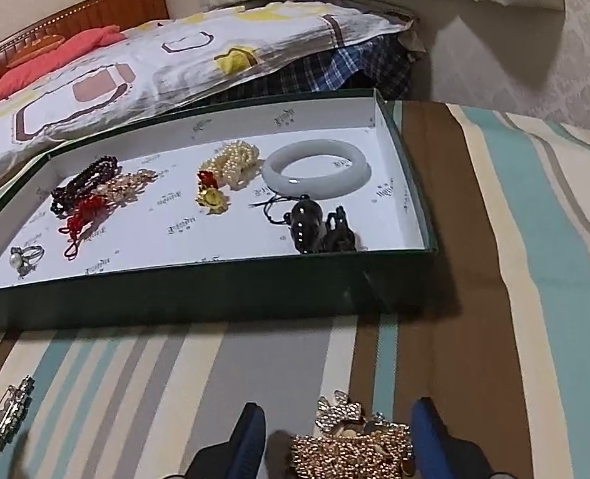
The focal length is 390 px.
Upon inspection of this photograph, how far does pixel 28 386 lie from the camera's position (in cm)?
14.9

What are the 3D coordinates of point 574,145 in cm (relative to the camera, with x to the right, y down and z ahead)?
(24.5, -10.1, 27.5)

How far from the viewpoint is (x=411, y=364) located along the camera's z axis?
135 mm

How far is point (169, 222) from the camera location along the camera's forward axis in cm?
23.8

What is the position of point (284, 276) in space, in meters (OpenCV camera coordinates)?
(-0.004, 0.014, 0.146)

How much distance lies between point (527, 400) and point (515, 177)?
0.169m

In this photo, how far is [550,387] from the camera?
0.114 m

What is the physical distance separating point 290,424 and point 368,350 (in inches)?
1.68

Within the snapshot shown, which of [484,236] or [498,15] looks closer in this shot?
[484,236]

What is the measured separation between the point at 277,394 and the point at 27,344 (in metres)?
0.155

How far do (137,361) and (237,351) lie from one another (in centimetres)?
4.8

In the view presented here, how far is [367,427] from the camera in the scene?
11.7 centimetres

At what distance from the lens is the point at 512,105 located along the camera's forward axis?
725mm

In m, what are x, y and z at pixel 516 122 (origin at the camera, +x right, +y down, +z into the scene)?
(0.235, -0.142, 0.360)

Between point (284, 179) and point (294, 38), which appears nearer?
point (284, 179)

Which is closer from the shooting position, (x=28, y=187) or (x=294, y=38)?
(x=28, y=187)

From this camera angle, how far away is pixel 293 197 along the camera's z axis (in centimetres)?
23.5

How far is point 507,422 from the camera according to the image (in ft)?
0.355

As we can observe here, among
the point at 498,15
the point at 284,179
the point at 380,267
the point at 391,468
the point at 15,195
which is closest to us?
the point at 391,468

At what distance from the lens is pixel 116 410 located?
0.448 feet

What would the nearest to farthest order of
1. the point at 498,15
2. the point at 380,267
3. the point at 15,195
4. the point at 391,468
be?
the point at 391,468
the point at 380,267
the point at 15,195
the point at 498,15

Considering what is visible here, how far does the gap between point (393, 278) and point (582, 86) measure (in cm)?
73.5

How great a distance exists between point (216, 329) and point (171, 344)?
22 mm
